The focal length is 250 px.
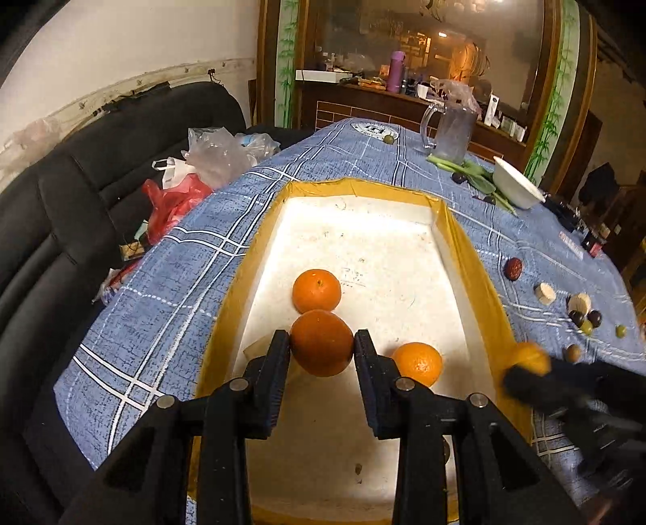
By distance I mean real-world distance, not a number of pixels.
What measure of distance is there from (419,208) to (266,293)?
0.636 ft

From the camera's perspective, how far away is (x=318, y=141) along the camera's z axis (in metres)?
0.440

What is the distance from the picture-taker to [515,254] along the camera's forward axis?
0.275 m

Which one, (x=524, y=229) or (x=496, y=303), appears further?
(x=524, y=229)

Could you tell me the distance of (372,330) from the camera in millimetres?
183

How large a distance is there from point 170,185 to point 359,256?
2.411ft

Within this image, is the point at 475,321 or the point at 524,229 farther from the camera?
the point at 524,229

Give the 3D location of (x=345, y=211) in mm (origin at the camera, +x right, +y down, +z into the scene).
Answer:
(27, -68, 274)

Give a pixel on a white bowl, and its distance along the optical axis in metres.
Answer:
[517, 188], 0.350 metres

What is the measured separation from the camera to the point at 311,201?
0.273m

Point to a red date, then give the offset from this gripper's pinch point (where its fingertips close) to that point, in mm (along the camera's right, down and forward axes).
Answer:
(513,269), offset (228, -38, 101)

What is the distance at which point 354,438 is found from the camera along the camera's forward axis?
125 millimetres

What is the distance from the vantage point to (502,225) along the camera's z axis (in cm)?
31.3

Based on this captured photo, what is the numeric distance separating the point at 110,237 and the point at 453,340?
850 millimetres

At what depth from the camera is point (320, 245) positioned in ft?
0.785

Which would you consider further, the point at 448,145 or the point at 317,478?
the point at 448,145

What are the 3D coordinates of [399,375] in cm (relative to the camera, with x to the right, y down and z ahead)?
(2.8, 3.8, 8.2)

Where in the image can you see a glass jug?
[452,131]

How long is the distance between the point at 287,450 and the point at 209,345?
0.250 feet

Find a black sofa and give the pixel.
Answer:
[61,210]

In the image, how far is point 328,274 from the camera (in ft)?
0.586
